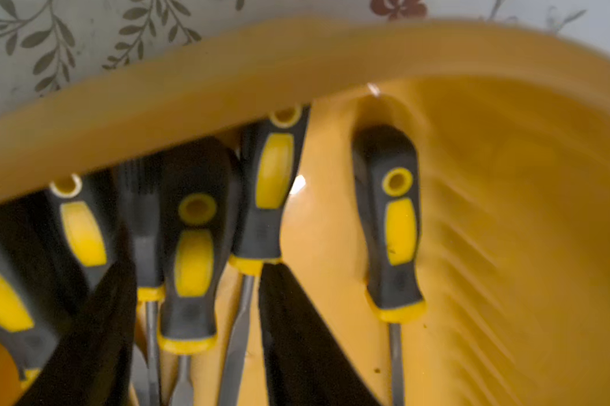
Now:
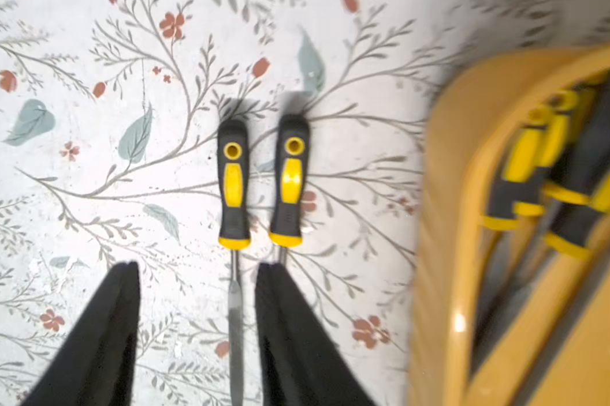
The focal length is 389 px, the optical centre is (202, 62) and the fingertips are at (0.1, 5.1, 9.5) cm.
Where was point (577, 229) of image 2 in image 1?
[185, 324]
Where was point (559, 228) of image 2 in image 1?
[168, 331]
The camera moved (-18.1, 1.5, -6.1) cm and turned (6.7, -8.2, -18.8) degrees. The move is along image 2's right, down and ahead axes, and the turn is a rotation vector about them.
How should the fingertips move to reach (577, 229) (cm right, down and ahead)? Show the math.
Match in image 1: (185, 324)
Lens distortion: small
With the camera's turn undone = (185, 324) rotated by (-6.7, 8.2, 18.8) degrees = (143, 379)
Disparity in x = 143 - 577 = -434 px
Pixels from centre = 143 - 202 = -59 px
Depth = (focal length * move right - pixels from centre * move ahead) / disparity = (389 * (-18.1) - (-59) * (-6.1)) / (-434) = (-7040.9 - 359.9) / (-434) = -7400.8 / (-434) = 17.1 cm
Right of the camera ~ 16.6 cm
Down from the camera ~ 6.9 cm
Offset = (right, down, depth) - fingertips = (16.6, 6.9, 17.1) - (0.1, 5.1, 9.5) = (16.5, 1.8, 7.6) cm
Would closing now pinch that exact spot? no
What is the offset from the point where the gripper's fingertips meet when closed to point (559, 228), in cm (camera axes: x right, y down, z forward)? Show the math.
Match in image 1: (168, 331)
Lens distortion: small
With the camera's turn undone = (168, 331) rotated by (-6.7, 8.2, 18.8) degrees = (124, 379)
Disparity in x = 124 - 559 = -435 px
Pixels from centre = 124 - 202 = -78 px
Depth = (focal length * move right - pixels from centre * move ahead) / disparity = (389 * (-18.1) - (-78) * (-6.1)) / (-435) = (-7040.9 - 475.8) / (-435) = -7516.7 / (-435) = 17.3 cm
Right of the camera ~ 16.0 cm
Down from the camera ~ 6.9 cm
Offset = (right, down, depth) - fingertips = (16.0, 6.9, 17.3) - (0.1, 5.1, 9.5) = (15.9, 1.8, 7.8) cm
Would closing now pinch that exact spot? no
